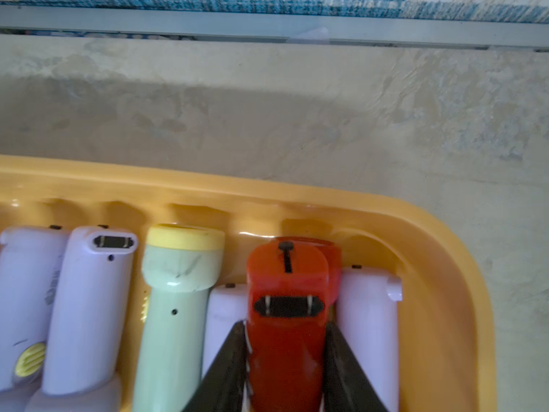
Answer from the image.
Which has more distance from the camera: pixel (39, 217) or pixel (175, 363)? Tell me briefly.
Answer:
It would be pixel (39, 217).
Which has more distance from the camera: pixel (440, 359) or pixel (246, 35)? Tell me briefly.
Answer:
It would be pixel (246, 35).
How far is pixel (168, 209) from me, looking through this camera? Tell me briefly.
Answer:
It's about 6.7 in away.
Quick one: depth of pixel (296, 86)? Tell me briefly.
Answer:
The depth is 7.5 in.
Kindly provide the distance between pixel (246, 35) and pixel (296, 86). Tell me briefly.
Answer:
My estimate is 2.9 in.
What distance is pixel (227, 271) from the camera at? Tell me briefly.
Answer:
6.8 in.
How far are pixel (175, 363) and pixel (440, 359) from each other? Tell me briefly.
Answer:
Roughly 5.7 in in a straight line.
